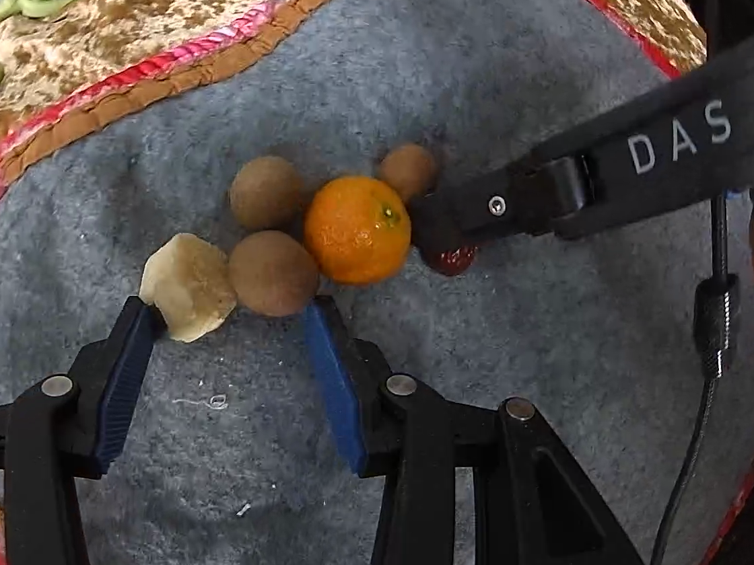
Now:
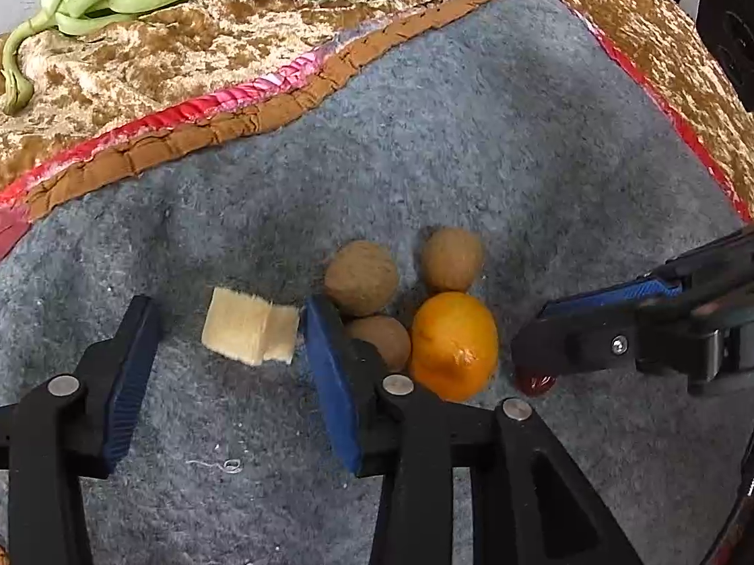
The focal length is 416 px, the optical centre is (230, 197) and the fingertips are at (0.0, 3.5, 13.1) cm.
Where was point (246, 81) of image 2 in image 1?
[202, 36]
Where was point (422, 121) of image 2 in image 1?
[373, 56]
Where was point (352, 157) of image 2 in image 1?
[307, 94]
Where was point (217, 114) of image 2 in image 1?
[174, 67]
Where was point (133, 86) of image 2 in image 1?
[96, 54]
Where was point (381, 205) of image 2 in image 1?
[339, 137]
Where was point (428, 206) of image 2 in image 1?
[386, 136]
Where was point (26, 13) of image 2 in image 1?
out of view
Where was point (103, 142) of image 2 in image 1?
[69, 104]
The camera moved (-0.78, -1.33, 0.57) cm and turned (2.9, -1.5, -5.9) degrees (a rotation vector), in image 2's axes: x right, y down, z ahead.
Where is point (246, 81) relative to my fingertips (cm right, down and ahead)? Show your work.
In image 1: (202, 36)
Lens distortion: too large to triangulate
Depth: about 17.6 cm
Right of the camera = (x - centre x) * depth / focal length = (246 - 230) * 17.6 / 416 = 0.7 cm
Down from the camera = (y - centre y) * depth / focal length = (81 - 197) * 17.6 / 416 = -4.9 cm
Offset = (right, down, depth) - fingertips = (0.7, -4.9, 17.6) - (0.0, 3.5, 13.1) = (0.7, -8.4, 4.5) cm
Between the fingers? no
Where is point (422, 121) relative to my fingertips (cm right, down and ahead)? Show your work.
In image 1: (373, 56)
Lens distortion: too large to triangulate
Depth: about 14.2 cm
Right of the camera: about 7.2 cm
Down from the camera: about -2.8 cm
Offset = (right, down, depth) - fingertips = (7.2, -2.8, 14.2) - (0.0, 3.5, 13.1) = (7.2, -6.3, 1.1) cm
Between the fingers? no
